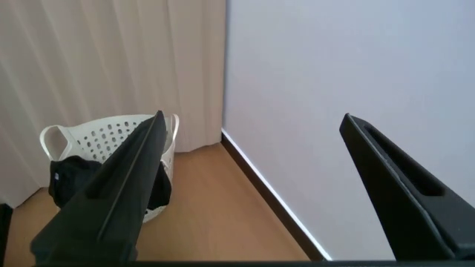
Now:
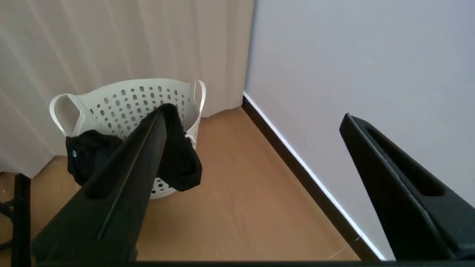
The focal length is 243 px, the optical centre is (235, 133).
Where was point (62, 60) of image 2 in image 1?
[57, 98]
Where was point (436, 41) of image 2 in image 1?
[349, 76]
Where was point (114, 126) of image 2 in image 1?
[99, 157]
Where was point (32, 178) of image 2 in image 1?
[14, 208]
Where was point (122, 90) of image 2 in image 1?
[109, 125]
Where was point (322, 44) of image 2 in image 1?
[277, 83]
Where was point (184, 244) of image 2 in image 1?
out of view
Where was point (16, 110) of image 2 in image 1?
[10, 141]
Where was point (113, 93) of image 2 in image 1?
[100, 127]
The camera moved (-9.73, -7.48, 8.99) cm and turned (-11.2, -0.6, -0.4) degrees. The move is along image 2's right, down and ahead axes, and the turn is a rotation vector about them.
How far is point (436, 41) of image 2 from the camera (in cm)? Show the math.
Same point in image 1: (349, 76)
Lens distortion: small
With the camera's turn undone = (349, 76) rotated by (11.2, 0.6, 0.4) degrees = (361, 23)
Shift in x = 361 - 436 = -75 px
Pixels from centre = 361 - 235 = 126 px
Depth = (focal length · move right - pixels from centre · move ahead) / shift = (243 · (-9.73) - 126 · 8.99) / (-75) = (-2364.39 - 1132.74) / (-75) = -3497.13 / (-75) = 46.6 cm
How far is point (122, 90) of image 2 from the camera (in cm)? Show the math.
Same point in image 1: (109, 125)
Lens distortion: small
With the camera's turn undone = (109, 125) rotated by (11.2, 0.6, 0.4) degrees = (109, 76)
Shift in y = 76 - 90 = -14 px
Pixels from centre = 76 - 133 = -57 px
Depth = (focal length · move down - pixels from centre · move ahead) / shift = (243 · (-7.48) - (-57) · 8.99) / (-14) = (-1817.64 - (-512.43)) / (-14) = -1305.21 / (-14) = 93.2 cm
